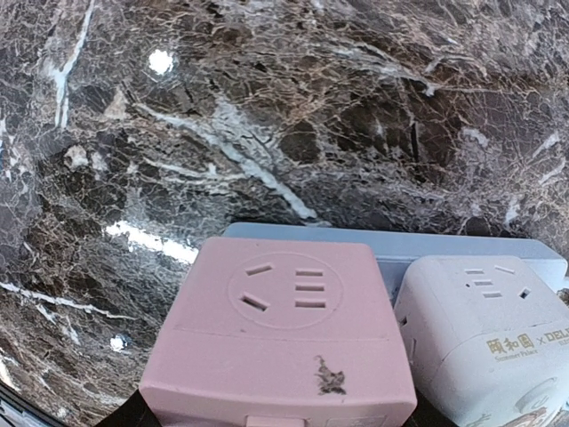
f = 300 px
What is the direct line distance between the pink plug seen at 284,347 and the strip seen at 400,245 in mm? Digits only.

74

Compute the depth of the pink plug seen at 284,347 in camera coordinates. [mm] Digits only.

62

From the camera's point of view, which is nearer: the strip seen at 400,245 or pixel 231,291?

pixel 231,291

Tell me which of pixel 274,313 and pixel 133,309 is more distant from the lens.

pixel 133,309

How far back from the lens is pixel 412,132 in mm? Digits only.

117

Distance, pixel 235,277 to pixel 274,313 in mm? Digits only.

17

Could you estimate how far pixel 235,277 is from the camera in mm? Digits only.

82

